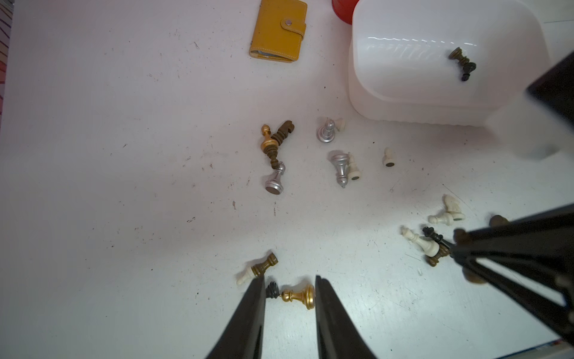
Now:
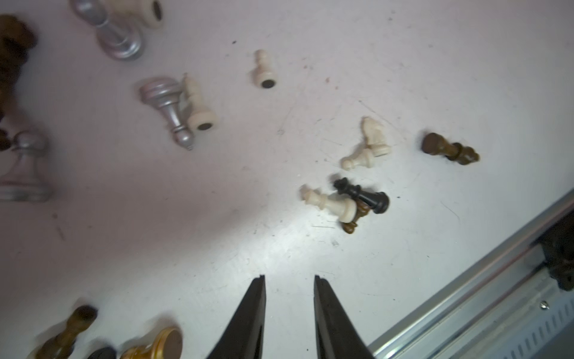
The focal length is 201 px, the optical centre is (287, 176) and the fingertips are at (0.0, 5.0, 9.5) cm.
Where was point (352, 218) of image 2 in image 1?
[435, 254]
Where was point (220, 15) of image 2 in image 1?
[369, 130]
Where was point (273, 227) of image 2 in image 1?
[379, 245]
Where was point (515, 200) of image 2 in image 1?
out of view
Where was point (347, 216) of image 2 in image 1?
[432, 251]
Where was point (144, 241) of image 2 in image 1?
[309, 229]
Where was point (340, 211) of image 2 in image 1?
[426, 247]
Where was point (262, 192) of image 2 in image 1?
[376, 222]
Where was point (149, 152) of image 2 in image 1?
[323, 184]
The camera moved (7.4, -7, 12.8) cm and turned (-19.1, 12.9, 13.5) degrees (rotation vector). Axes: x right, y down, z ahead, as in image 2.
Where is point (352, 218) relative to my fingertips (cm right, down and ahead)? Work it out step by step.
Same point in image 1: (435, 254)
Lens distortion: small, but non-square pixels can throw off triangulation
Depth ≈ 15.8 cm
Right of the camera ≈ 5.0 cm
Down from the camera ≈ 3.1 cm
From the fingertips = (right, down, depth) − fingertips = (5.0, 3.1, 15.8) − (0.0, 5.0, 9.5) = (5.0, -1.9, 6.3) cm
Is that point where the fingertips would close? no
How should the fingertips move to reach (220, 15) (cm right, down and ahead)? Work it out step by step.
Same point in image 1: (369, 130)
Lens distortion: small
Without the rotation = (369, 130) rotated by (19.1, -12.9, -13.5) degrees = (306, 41)
Disparity in x = 306 − 220 = 86 px
Pixels from centre = 306 − 287 = 19 px
Depth = (focal length × move right − pixels from centre × move ahead) / disparity = (201 × 7.4 − 19 × 12.8) / 86 = (1487.4 − 243.2) / 86 = 1244.2 / 86 = 14.5 cm
Right of the camera ≈ -4.9 cm
Down from the camera ≈ -10.9 cm
From the fingertips = (right, down, depth) − fingertips = (-4.9, -10.9, 14.5) − (0.0, 5.0, 9.5) = (-4.9, -15.9, 5.0) cm
Is that point where the fingertips would close? no
